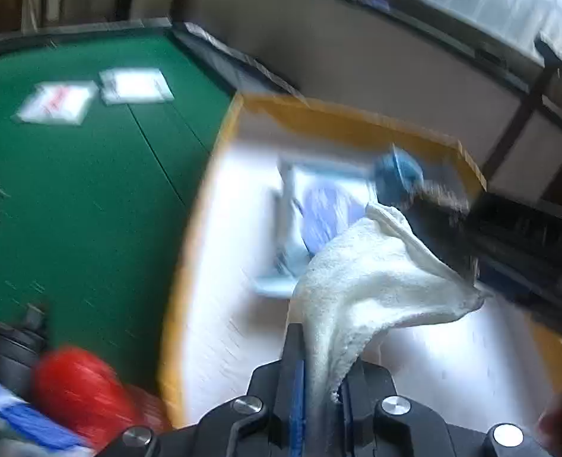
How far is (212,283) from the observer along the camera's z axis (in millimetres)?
214

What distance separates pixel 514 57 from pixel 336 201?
88.9 centimetres

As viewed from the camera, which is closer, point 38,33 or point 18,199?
point 18,199

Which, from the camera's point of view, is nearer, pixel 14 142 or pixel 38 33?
pixel 14 142

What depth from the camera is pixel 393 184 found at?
288 millimetres

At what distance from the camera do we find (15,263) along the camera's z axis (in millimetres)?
189

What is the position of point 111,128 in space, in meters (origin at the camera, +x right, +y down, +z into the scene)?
(-0.166, -0.097, 0.319)

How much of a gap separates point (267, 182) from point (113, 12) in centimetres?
203.1

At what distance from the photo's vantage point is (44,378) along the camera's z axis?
118mm

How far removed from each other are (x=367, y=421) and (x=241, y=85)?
435 mm

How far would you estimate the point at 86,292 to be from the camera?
0.193 m

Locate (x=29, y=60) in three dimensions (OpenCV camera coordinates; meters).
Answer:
(-0.377, -0.246, 0.401)

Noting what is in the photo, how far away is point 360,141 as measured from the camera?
0.345 m

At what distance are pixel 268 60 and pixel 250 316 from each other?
1.412 meters

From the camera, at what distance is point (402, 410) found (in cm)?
7.2

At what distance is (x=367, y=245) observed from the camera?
0.433ft

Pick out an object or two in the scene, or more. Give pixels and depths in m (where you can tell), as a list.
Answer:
- yellow-rimmed tray (206, 218)
- white cloth (372, 278): 0.117 m

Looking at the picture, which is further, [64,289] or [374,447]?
[64,289]
